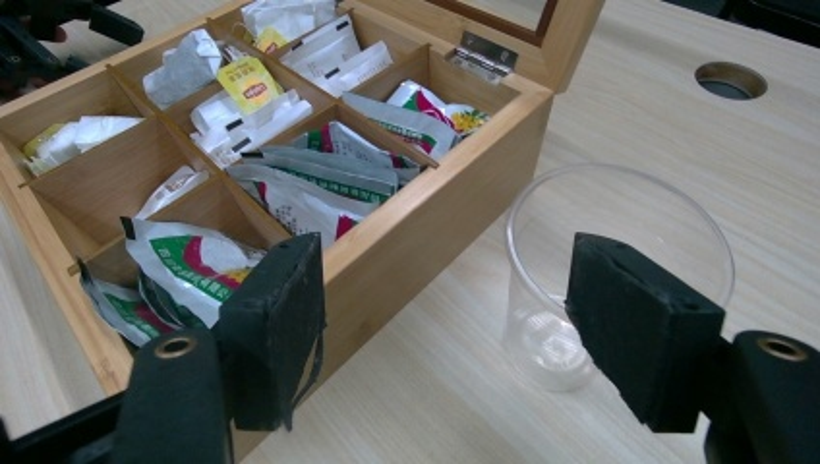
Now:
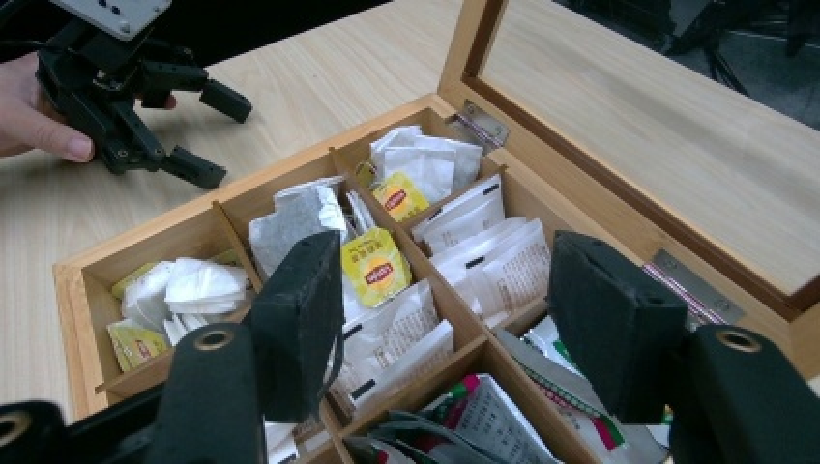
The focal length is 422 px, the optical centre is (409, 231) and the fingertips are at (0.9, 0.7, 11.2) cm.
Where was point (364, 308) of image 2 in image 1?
[244, 114]
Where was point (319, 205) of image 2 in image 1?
[196, 43]
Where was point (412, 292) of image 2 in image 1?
[284, 100]
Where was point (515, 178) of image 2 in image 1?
[360, 15]
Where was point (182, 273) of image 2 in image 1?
[87, 124]
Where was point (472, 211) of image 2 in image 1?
[331, 45]
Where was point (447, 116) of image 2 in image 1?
out of view
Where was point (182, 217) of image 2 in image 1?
[78, 79]
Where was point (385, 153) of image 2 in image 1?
[255, 14]
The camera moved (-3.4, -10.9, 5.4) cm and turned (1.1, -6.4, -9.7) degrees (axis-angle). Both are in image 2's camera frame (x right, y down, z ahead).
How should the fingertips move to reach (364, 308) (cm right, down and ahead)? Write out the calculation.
Match in image 1: (244, 114)
Lens distortion: small
Corrected for the turn = (244, 114) rotated by (-1.1, 6.4, 9.7) degrees = (317, 105)
Parallax in y = 105 - 308 = -203 px
Pixels from centre = 105 - 231 = -126 px
Depth = (focal length * move down - pixels from centre * move ahead) / parallax = (422 * (-10.9) - (-126) * 5.4) / (-203) = (-4599.8 - (-680.4)) / (-203) = -3919.4 / (-203) = 19.3 cm
Right of the camera = (x - centre x) * depth / focal length = (364 - 409) * 19.3 / 422 = -2.1 cm
Down from the camera = (y - centre y) * depth / focal length = (308 - 231) * 19.3 / 422 = 3.5 cm
Offset = (right, down, depth) - fingertips = (-2.1, 3.5, 19.3) - (0.9, 0.7, 11.2) = (-3.0, 2.8, 8.1) cm
Between the fingers? no
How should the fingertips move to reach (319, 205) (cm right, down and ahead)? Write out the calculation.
Match in image 1: (196, 43)
Lens distortion: small
Corrected for the turn = (196, 43) rotated by (-1.1, 6.4, 9.7) degrees = (285, 33)
Parallax in y = 33 - 205 = -172 px
Pixels from centre = 33 - 231 = -198 px
Depth = (focal length * move down - pixels from centre * move ahead) / parallax = (422 * (-10.9) - (-198) * 5.4) / (-172) = (-4599.8 - (-1069.2)) / (-172) = -3530.6 / (-172) = 20.5 cm
Right of the camera = (x - centre x) * depth / focal length = (319 - 409) * 20.5 / 422 = -4.4 cm
Down from the camera = (y - centre y) * depth / focal length = (205 - 231) * 20.5 / 422 = -1.3 cm
Offset = (right, down, depth) - fingertips = (-4.4, -1.3, 20.5) - (0.9, 0.7, 11.2) = (-5.3, -2.0, 9.3) cm
Between the fingers? no
